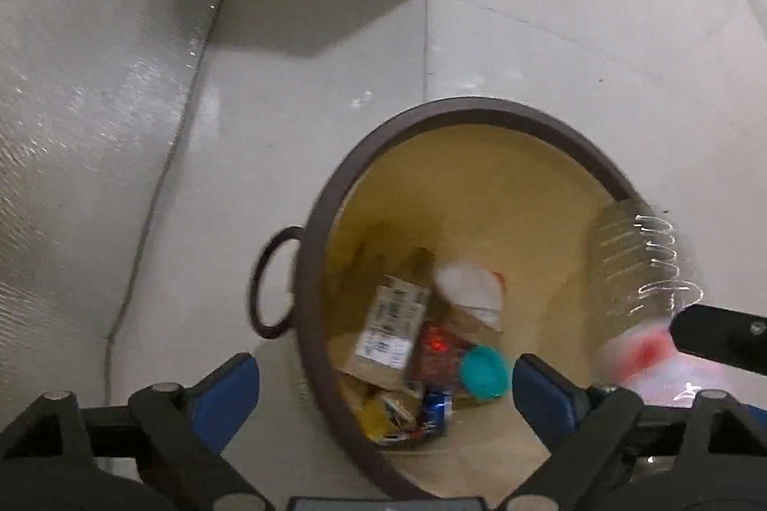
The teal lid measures 5 cm across.
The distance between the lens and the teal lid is 43 cm.
